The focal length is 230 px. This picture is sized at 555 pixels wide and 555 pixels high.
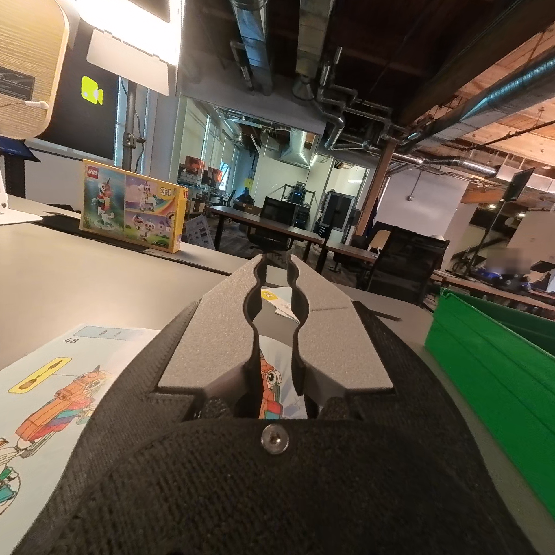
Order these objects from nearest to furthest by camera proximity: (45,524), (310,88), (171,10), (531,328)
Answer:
(45,524), (531,328), (171,10), (310,88)

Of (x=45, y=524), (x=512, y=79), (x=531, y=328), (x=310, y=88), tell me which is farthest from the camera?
(x=310, y=88)

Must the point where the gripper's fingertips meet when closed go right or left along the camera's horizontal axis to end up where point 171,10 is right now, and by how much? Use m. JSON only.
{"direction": "left", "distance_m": 0.179}

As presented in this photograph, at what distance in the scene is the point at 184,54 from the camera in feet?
12.95

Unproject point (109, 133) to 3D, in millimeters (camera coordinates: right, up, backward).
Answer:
(-1344, 1152, -1862)

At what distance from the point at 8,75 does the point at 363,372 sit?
0.63 meters

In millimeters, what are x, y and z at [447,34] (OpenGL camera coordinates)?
(2130, 3044, -2920)

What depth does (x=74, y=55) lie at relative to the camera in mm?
1453

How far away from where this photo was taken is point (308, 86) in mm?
3825

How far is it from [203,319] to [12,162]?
6.753ft

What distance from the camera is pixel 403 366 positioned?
7.0 cm

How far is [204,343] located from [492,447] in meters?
0.30

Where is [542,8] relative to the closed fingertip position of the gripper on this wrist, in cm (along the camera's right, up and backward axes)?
(210.7, 212.3, -169.7)

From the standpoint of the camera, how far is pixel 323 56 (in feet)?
10.71

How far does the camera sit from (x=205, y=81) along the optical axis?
14.249 feet

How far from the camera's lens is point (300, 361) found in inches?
2.81

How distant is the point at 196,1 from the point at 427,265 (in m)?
4.44

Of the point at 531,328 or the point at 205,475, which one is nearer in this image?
the point at 205,475

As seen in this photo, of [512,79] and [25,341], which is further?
[512,79]

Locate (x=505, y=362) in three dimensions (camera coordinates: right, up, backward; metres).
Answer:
(0.230, -0.086, -0.236)

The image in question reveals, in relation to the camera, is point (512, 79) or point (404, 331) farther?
point (512, 79)

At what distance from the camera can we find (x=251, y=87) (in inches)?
164.37

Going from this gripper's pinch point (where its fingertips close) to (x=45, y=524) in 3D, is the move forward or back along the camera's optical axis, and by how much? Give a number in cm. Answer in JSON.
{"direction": "back", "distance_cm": 11.1}

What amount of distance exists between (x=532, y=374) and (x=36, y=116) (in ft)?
2.35

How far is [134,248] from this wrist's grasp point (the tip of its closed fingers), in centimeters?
43.8

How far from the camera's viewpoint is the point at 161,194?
472 mm
